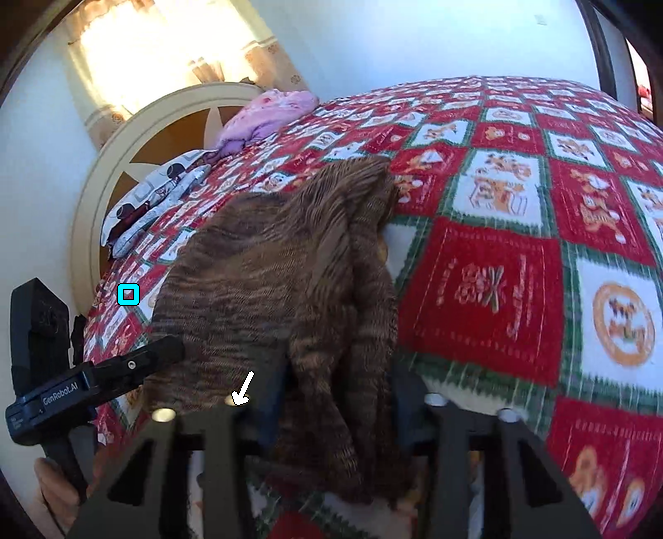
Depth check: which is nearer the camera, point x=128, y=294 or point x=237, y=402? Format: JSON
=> {"estimate": "point x=237, y=402"}
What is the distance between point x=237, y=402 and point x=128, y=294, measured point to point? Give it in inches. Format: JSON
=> {"estimate_in": 15.7}
